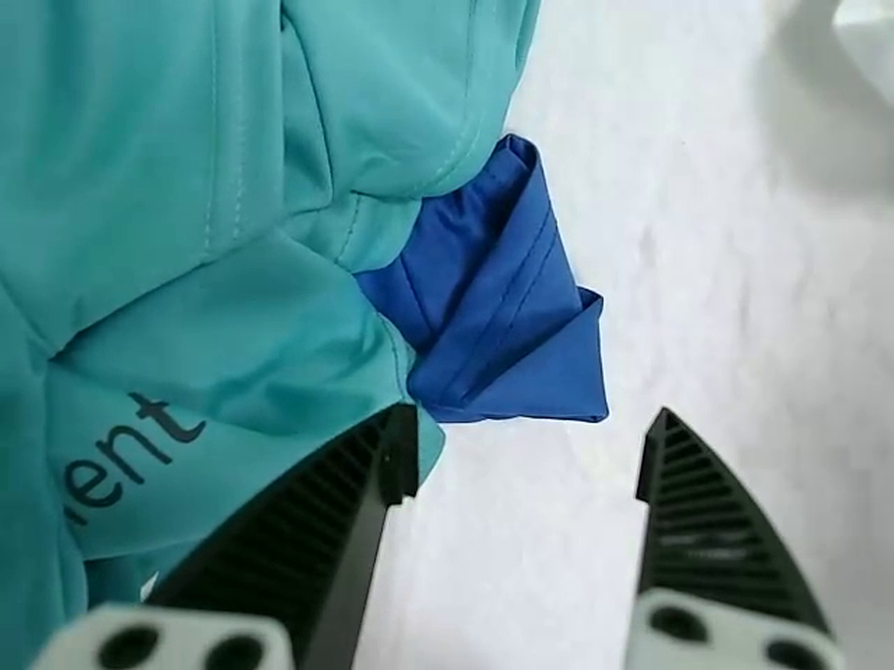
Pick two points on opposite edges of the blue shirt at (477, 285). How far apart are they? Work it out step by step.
Physical span ≈ 7.3 cm
Edge pixels: (439, 198), (536, 417)
Span in pixels = √((536 − 439)² + (417 − 198)²) = 240 px
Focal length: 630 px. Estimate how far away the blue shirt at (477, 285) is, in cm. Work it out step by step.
Depth = focal length × physical span / span in pixels = 630 × 7.3 / 240 = 19.2 cm
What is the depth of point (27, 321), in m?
0.124
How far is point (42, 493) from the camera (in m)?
0.131
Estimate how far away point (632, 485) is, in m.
0.231
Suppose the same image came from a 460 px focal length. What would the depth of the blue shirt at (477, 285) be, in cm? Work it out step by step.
Depth = focal length × physical span / span in pixels = 460 × 7.3 / 240 = 14.0 cm
